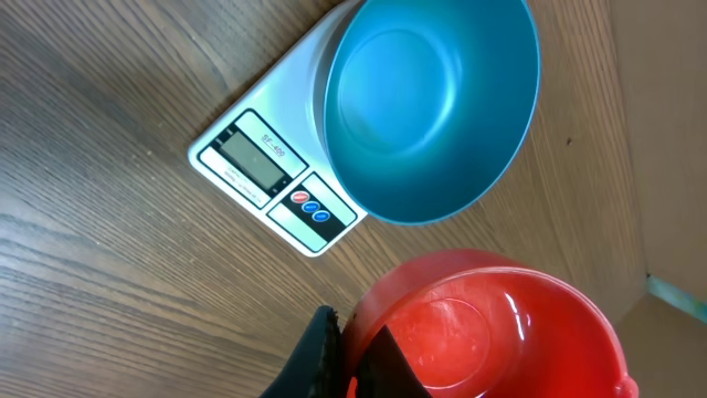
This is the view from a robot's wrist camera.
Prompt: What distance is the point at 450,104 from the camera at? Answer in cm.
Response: About 30.4 cm

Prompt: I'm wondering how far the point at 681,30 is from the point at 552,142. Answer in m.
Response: About 0.159 m

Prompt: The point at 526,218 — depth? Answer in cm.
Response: About 49.2 cm

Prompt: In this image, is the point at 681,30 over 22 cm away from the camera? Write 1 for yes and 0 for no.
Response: 1

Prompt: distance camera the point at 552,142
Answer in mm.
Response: About 454 mm

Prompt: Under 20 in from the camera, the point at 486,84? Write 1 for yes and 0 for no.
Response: 1

